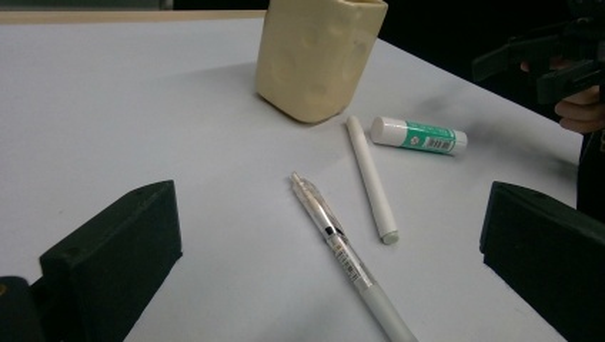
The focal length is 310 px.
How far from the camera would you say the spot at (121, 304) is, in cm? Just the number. 6.3
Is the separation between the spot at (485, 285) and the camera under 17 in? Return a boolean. True
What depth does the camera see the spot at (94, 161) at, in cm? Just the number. 19.7
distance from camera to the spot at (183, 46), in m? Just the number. 0.356
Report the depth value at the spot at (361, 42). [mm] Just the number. 260
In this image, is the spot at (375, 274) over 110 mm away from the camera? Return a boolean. True
